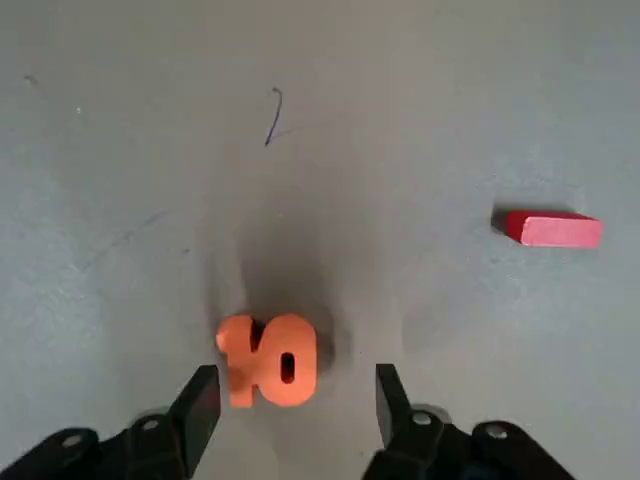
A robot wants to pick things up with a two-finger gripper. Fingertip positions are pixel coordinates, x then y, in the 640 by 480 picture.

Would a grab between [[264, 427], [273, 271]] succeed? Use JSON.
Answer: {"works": true}

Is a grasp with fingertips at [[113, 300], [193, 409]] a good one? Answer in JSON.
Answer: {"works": false, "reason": "misses"}

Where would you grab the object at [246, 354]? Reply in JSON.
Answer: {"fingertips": [[194, 354], [342, 353]]}

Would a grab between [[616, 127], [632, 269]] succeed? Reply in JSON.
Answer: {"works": false, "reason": "misses"}

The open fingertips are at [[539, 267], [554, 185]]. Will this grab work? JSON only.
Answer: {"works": true}

